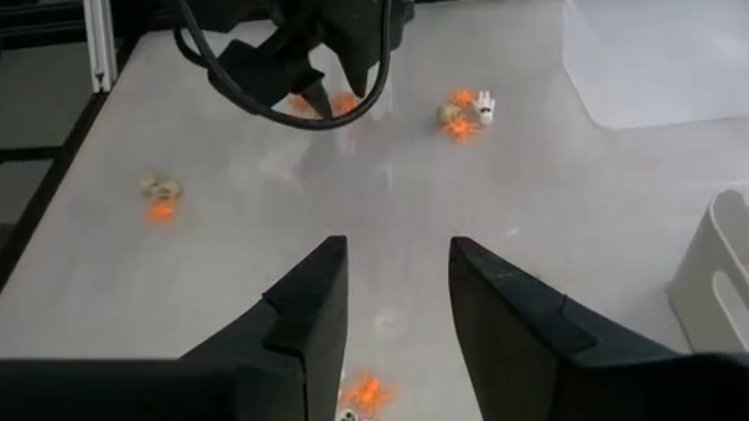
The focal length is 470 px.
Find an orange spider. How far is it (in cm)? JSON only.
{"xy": [369, 395], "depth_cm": 27.5}
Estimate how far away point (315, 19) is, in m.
0.328
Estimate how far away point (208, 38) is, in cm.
57.0
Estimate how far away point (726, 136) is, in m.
0.371
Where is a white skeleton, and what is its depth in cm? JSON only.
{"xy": [485, 104], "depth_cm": 41.2}
